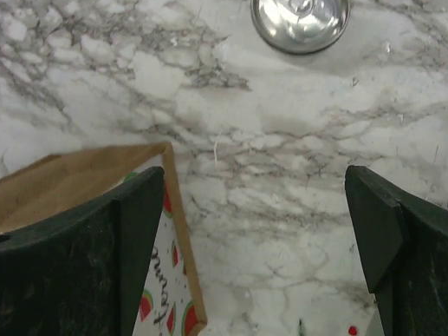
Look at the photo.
what's the side-to-side gap from the fingers to the bag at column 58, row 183
A: right: 16.9 cm B: left: 16.9 cm

B

How far in front of the tool tip does the bag sit along the tool axis, ignoring sideways offset?
A: 3.3 cm B: 6.6 cm C: 13.4 cm

B

